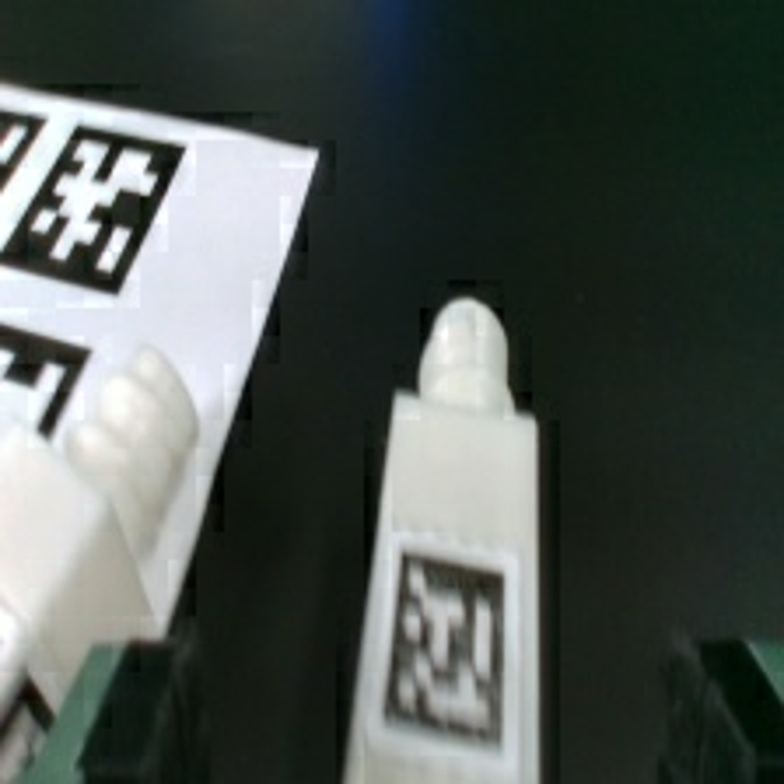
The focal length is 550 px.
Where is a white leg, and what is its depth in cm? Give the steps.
Position in the image: (456, 491)
Edges: (376, 540), (537, 540)
Size in pixels = 537 - 376 = 161 px
True size ≈ 3.1 cm
Depth = focal length * true size / size in pixels = 550 * 3.1 / 161 = 10.6 cm
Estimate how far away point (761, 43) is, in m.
0.238
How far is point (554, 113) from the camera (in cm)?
21.9
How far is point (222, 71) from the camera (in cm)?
23.5
